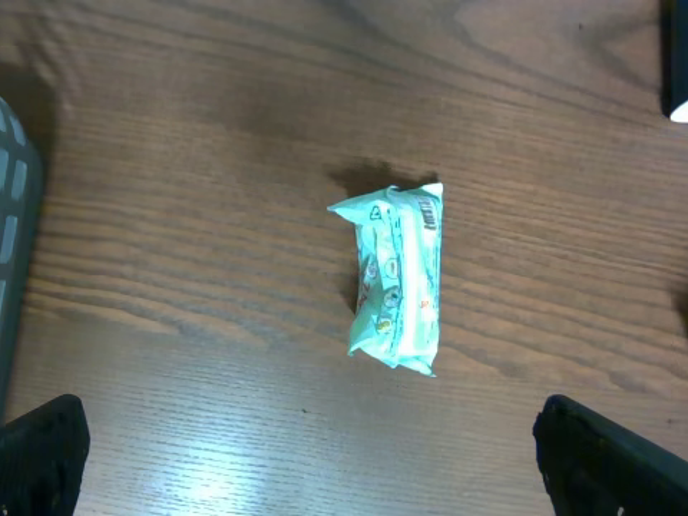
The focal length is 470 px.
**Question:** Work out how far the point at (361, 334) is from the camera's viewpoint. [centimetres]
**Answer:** 27.9 cm

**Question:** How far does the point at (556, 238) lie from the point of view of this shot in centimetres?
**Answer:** 34.3 cm

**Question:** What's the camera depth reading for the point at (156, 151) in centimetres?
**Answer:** 30.9 cm

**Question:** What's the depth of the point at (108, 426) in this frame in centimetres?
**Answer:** 29.5 cm

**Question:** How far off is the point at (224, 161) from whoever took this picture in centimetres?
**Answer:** 31.5 cm

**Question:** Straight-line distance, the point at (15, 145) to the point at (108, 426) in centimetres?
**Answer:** 18.4 cm

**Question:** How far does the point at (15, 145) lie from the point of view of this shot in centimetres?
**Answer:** 23.9 cm

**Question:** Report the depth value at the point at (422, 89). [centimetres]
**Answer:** 33.7 cm

